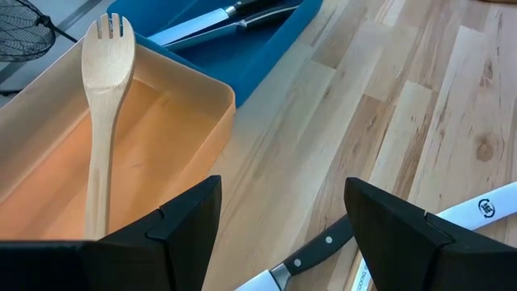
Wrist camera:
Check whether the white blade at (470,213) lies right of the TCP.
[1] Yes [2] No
[1] Yes
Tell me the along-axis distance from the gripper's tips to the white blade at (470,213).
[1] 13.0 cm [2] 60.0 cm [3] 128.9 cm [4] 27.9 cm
[1] 13.0 cm
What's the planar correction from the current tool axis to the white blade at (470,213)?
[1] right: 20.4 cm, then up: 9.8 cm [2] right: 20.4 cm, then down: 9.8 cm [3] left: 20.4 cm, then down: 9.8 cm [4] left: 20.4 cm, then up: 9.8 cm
[2] right: 20.4 cm, then down: 9.8 cm
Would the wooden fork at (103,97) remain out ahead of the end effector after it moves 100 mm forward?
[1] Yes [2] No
[1] Yes
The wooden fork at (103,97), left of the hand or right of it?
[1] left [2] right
[1] left
